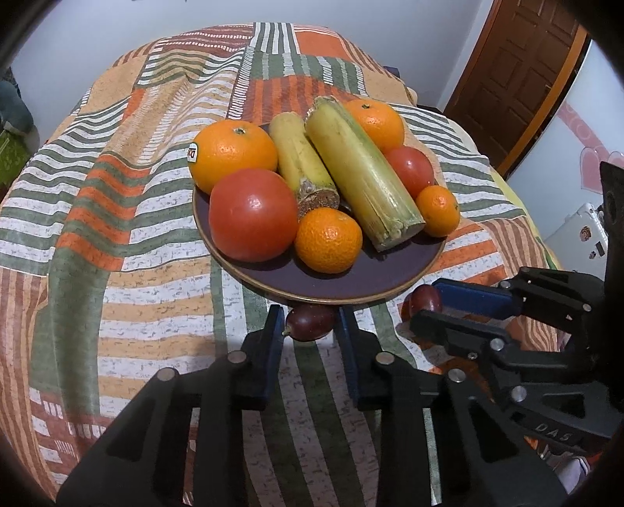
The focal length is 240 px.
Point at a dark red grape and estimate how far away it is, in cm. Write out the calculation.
Pixel: (312, 325)
Endpoints: (309, 341), (312, 304)
Span in pixels = sqrt((312 - 309)^2 + (341 - 304)^2) = 37 px
True span ≈ 1.9 cm
Distance from the camera = focal length * true span / span in pixels = 240 * 1.9 / 37 = 12.3 cm
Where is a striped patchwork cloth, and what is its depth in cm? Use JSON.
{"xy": [129, 218], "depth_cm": 15.2}
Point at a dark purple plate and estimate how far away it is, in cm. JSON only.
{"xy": [374, 271], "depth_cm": 14.0}
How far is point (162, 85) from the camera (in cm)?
23.6
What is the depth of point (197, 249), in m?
0.14
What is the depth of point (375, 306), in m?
0.14
